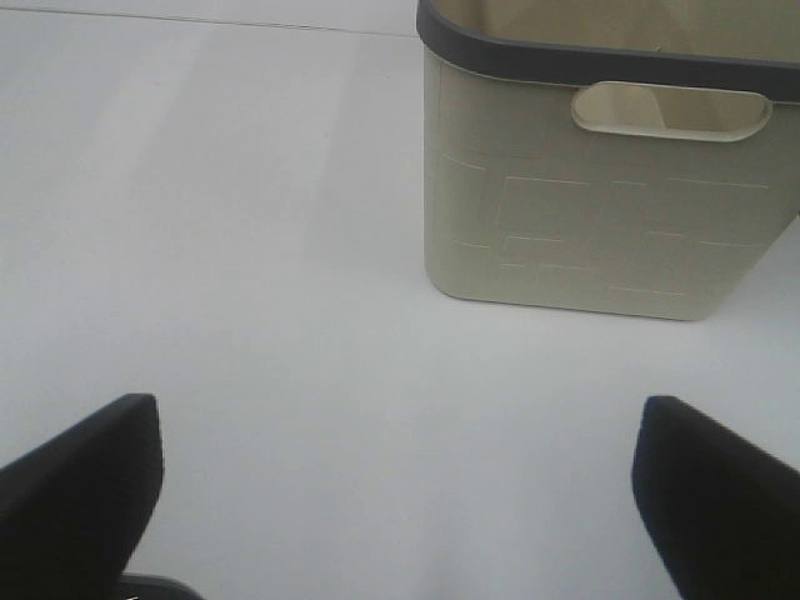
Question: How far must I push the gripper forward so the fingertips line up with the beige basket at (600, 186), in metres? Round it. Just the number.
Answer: 0.23

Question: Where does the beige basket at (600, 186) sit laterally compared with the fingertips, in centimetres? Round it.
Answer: 11 to the right

